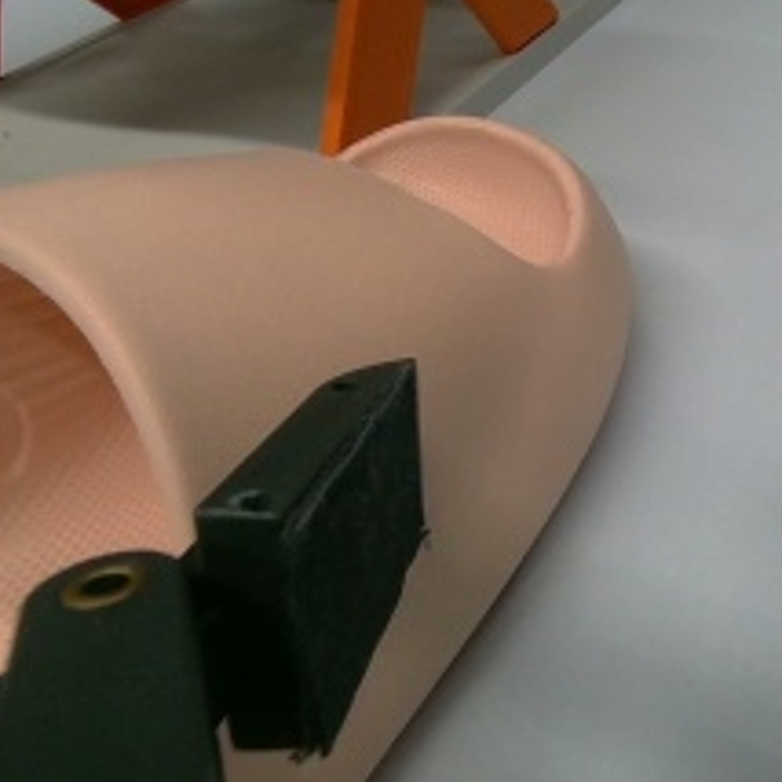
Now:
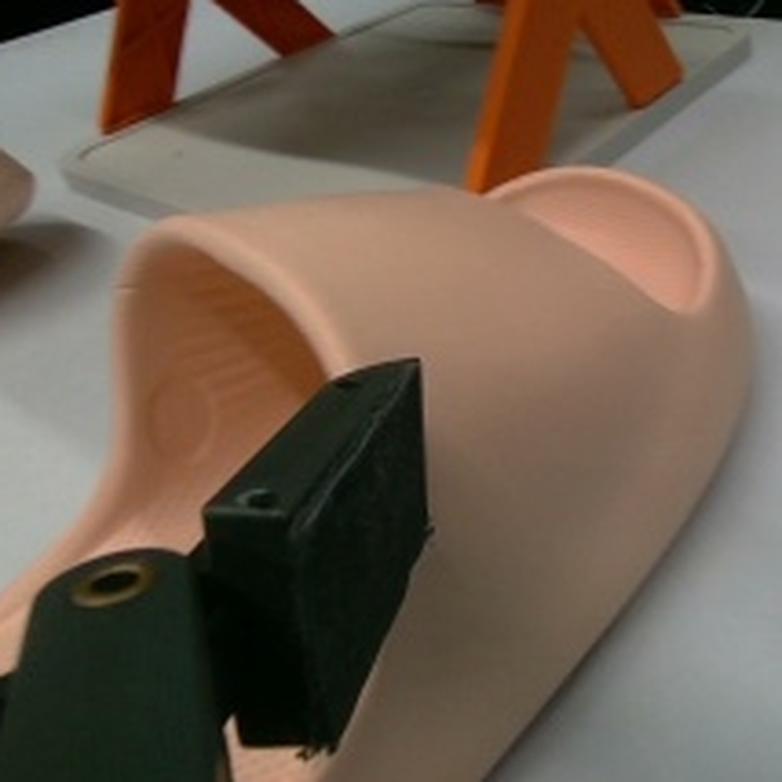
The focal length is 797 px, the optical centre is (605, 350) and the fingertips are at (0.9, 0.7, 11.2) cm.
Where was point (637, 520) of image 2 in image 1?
[513, 489]
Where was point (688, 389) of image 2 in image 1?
[558, 346]
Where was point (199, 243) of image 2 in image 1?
out of view
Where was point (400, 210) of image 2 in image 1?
[209, 177]
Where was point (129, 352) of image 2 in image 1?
out of view
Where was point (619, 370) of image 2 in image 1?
[474, 334]
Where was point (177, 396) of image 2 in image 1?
out of view
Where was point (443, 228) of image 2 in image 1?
[264, 194]
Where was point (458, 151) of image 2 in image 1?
[314, 111]
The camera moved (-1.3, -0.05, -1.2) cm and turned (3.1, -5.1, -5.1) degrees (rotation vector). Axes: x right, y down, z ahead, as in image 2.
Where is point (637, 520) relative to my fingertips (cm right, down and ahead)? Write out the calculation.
Same point in image 1: (513, 489)
Lens distortion: small
Corrected for the turn = (513, 489) rotated by (-3.1, 5.1, 5.1) degrees = (570, 527)
Parallax in x = 570 − 637 = -67 px
Pixels from centre = 570 − 605 = -35 px
Depth = (focal length × move right − pixels from centre × move ahead) ÷ parallax = (797 × (-1.3) − (-35) × (-1.2)) ÷ (-67) = (-1036.1 − 42) ÷ (-67) = -1078.1 ÷ (-67) = 16.1 cm
Right of the camera = (x − centre x) × depth ÷ focal length = (637 − 605) × 16.1 ÷ 797 = 0.6 cm
Down from the camera = (y − centre y) × depth ÷ focal length = (520 − 350) × 16.1 ÷ 797 = 3.4 cm
From the fingertips = (right, down, depth) − fingertips = (0.6, 3.4, 16.1) − (0.9, 0.7, 11.2) = (-0.3, 2.7, 4.9) cm
Would closing now pinch that exact spot? no
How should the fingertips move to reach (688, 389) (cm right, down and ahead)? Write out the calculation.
Same point in image 1: (558, 346)
Lens distortion: small
Corrected for the turn = (558, 346) rotated by (-3.1, 5.1, 5.1) degrees = (628, 388)
Parallax in x = 628 − 688 = -60 px
Pixels from centre = 628 − 605 = 23 px
Depth = (focal length × move right − pixels from centre × move ahead) ÷ parallax = (797 × (-1.3) − 23 × (-1.2)) ÷ (-60) = (-1036.1 − (-27.6)) ÷ (-60) = -1008.5 ÷ (-60) = 16.8 cm
Right of the camera = (x − centre x) × depth ÷ focal length = (688 − 605) × 16.8 ÷ 797 = 1.7 cm
Down from the camera = (y − centre y) × depth ÷ focal length = (389 − 350) × 16.8 ÷ 797 = 0.8 cm
From the fingertips = (right, down, depth) − fingertips = (1.7, 0.8, 16.8) − (0.9, 0.7, 11.2) = (0.8, 0.1, 5.6) cm
Would closing now pinch that exact spot? no
